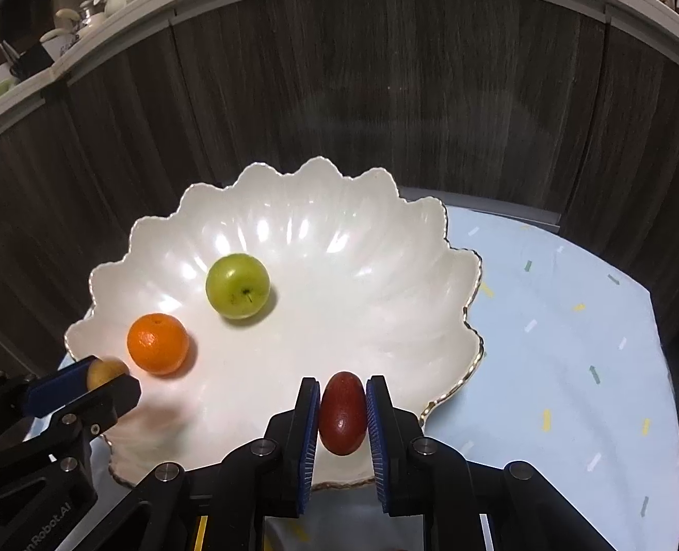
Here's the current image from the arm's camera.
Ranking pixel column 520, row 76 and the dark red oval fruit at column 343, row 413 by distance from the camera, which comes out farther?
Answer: pixel column 520, row 76
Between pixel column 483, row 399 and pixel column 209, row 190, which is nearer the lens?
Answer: pixel column 483, row 399
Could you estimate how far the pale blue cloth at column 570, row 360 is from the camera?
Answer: roughly 18.7 cm
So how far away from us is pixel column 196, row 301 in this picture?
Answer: roughly 25.6 cm
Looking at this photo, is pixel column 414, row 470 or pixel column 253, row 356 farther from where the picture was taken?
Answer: pixel column 253, row 356
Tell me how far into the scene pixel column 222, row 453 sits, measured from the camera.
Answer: roughly 16.2 cm
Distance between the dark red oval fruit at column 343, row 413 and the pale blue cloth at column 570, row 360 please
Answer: roughly 19.5 cm
